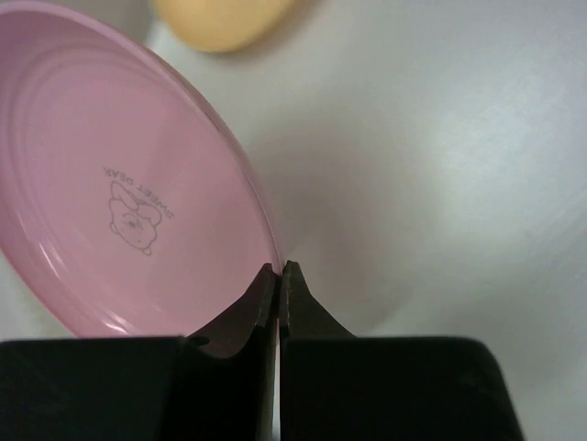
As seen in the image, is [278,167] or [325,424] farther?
[278,167]

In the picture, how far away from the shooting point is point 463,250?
9.19 inches

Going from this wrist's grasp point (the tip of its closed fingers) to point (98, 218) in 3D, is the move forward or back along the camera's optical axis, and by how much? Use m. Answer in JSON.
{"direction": "forward", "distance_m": 0.036}

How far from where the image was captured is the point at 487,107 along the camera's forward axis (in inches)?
8.66

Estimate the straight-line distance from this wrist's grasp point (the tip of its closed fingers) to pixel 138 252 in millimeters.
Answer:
83

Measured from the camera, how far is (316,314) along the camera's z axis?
0.09m

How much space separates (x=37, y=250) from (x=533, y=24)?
0.31 metres

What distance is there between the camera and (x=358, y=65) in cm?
26.3

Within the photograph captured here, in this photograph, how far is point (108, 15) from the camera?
0.36 m

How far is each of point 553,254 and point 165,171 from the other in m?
0.21

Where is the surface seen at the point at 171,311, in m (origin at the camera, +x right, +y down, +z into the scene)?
(-0.066, 0.047, 0.193)

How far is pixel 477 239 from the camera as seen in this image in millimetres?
228

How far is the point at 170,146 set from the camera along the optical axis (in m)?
0.15

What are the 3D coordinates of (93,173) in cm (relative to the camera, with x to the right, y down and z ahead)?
(-9.7, -2.4, 17.2)

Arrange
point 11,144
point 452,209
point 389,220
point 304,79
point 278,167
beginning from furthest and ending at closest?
point 278,167, point 304,79, point 389,220, point 452,209, point 11,144

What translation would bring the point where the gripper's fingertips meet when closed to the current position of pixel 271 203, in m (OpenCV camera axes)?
(-0.015, -0.036, 0.169)

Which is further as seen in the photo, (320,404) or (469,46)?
(469,46)

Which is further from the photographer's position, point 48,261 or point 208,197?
point 48,261

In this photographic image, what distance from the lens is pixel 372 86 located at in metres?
0.26

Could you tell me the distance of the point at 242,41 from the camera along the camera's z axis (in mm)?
307

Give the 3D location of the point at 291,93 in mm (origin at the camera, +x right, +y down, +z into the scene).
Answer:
(-3, -107, 298)

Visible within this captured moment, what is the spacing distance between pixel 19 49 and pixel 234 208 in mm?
108

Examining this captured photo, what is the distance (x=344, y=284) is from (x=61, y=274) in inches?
7.54

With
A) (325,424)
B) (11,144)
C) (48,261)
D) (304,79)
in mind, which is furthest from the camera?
(304,79)

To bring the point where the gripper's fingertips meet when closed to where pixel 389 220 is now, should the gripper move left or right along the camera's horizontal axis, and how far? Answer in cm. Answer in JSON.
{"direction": "right", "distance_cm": 7.2}

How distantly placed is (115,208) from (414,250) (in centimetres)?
18.8

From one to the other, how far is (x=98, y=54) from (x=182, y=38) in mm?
225
